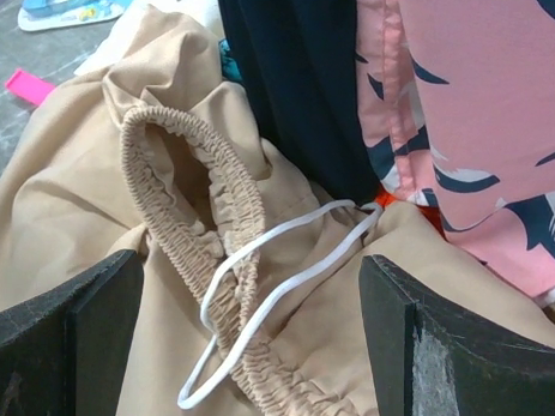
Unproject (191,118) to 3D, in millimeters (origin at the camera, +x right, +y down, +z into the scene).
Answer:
(-50, -52, 301)

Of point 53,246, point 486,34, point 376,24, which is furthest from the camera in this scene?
point 53,246

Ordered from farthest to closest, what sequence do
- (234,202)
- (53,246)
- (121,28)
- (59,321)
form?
(121,28) → (53,246) → (234,202) → (59,321)

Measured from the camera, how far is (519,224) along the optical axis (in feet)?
1.02

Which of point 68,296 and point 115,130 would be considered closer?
point 68,296

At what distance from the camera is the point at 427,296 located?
0.11 m

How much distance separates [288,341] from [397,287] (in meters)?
0.23

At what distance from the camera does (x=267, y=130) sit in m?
0.37

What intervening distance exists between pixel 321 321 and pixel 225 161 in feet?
0.39

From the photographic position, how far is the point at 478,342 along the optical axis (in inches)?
3.21

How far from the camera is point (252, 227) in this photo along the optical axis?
30.9cm

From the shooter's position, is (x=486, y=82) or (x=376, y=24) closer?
(x=486, y=82)

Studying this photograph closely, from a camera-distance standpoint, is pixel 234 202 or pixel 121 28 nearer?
pixel 234 202

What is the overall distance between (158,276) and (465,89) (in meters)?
0.24

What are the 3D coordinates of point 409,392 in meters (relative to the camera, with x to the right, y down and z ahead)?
(0.025, 0.034, 0.098)

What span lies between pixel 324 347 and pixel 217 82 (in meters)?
0.20

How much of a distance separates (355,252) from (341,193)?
0.05m

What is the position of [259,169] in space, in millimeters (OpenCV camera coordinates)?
(-13, -27, 367)

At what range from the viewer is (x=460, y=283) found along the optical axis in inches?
11.85

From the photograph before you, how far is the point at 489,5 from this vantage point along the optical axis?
150 millimetres

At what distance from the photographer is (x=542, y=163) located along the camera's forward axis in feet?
0.77

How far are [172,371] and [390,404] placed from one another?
0.23 m

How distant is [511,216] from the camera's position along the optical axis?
0.31m
